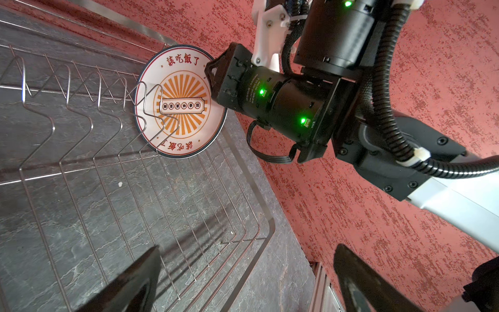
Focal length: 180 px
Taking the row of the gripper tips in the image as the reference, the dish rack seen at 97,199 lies above it.
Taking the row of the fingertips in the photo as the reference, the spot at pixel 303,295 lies below it.
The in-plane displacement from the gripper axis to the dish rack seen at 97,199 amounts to 19.9 centimetres to the left and 6.8 centimetres down.
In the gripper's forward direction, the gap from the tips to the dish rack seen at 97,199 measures 12.6 centimetres.
